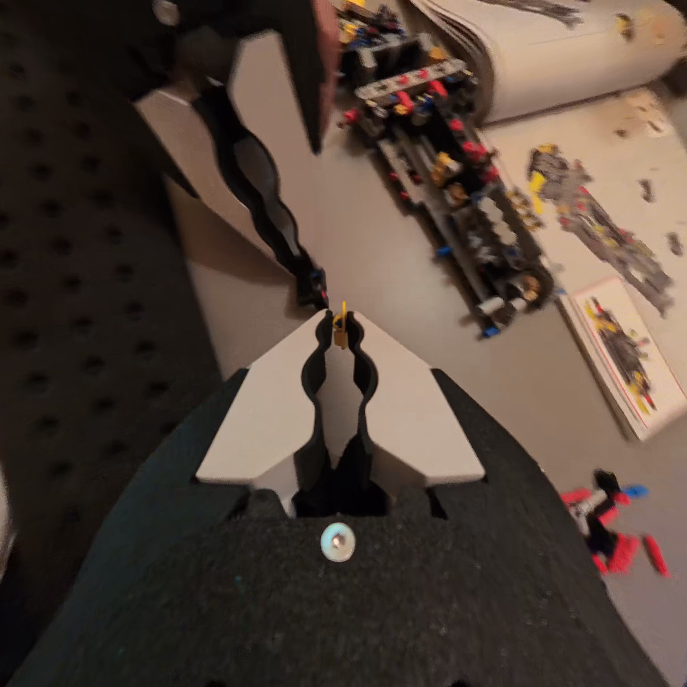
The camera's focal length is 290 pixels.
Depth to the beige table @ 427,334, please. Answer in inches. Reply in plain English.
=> From the lens, the beige table @ 427,334 is about 7.6 in away.
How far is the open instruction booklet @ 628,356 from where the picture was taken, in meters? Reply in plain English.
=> From the viewpoint of this photo, the open instruction booklet @ 628,356 is 0.212 m away.
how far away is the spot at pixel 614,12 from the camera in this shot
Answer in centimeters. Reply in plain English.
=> In this image, the depth of the spot at pixel 614,12 is roughly 22.5 cm.
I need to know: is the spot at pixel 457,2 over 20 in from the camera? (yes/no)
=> No.
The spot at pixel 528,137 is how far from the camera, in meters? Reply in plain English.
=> The z-distance from the camera to the spot at pixel 528,137 is 0.230 m.
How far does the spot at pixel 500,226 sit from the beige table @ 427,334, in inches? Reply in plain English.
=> Taking depth into account, the beige table @ 427,334 and the spot at pixel 500,226 are 3.0 in apart.
